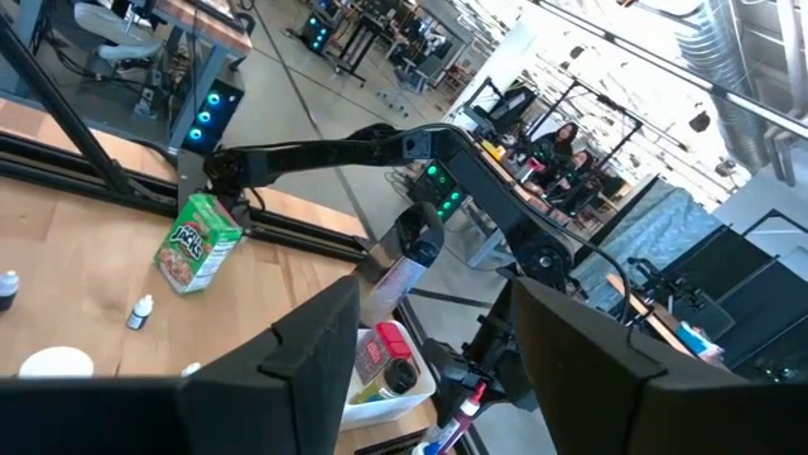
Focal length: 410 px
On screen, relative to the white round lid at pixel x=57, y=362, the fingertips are higher.
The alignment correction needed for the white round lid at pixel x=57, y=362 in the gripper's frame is 27.8 cm left and 15.4 cm down.
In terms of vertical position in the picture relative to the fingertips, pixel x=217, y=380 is further down.
